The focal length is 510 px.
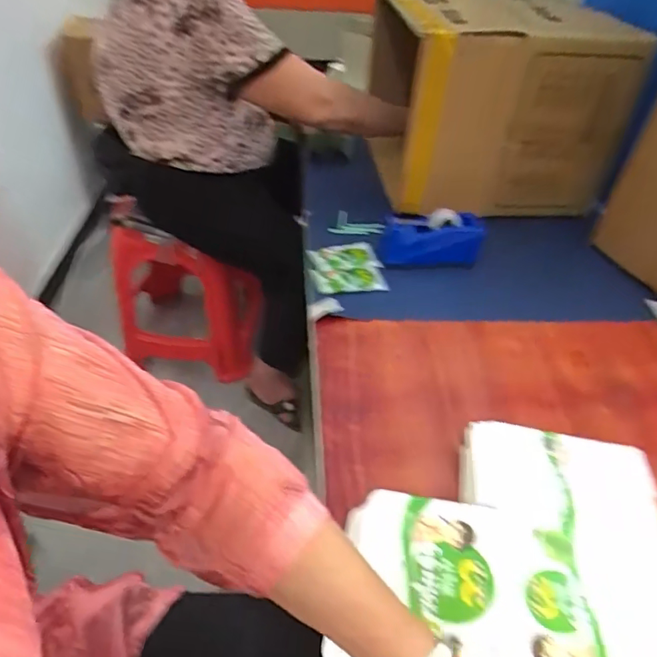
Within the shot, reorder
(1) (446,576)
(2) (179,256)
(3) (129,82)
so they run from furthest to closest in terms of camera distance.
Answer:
(2) (179,256)
(3) (129,82)
(1) (446,576)

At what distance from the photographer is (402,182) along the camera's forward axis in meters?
1.025

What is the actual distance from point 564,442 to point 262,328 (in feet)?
2.950

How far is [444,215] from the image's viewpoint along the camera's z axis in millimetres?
777

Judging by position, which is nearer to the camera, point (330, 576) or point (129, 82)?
point (330, 576)

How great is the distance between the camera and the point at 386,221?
80.5 cm

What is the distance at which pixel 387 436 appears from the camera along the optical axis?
0.555 meters

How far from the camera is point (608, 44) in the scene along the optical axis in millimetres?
736

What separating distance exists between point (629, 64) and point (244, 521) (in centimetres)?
80.5

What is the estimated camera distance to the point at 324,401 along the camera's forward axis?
60.9cm

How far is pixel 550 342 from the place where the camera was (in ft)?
2.217

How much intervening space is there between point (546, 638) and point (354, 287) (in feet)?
1.577

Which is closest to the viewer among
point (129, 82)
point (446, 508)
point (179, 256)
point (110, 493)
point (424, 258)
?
point (110, 493)

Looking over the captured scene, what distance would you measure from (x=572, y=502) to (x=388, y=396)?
0.718 feet

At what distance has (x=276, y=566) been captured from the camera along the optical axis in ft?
0.984

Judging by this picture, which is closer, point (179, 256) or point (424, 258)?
point (424, 258)

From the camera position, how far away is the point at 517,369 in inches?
25.14

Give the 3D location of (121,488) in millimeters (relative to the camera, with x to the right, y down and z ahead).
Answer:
(-110, 85, 271)

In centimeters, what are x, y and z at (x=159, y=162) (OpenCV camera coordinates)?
(-33.7, -33.2, 101.6)

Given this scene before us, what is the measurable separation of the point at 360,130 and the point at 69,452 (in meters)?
0.846

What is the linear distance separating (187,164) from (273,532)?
0.870 meters

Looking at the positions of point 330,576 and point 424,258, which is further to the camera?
point 424,258

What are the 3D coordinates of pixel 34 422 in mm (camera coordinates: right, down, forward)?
(-126, 40, 219)
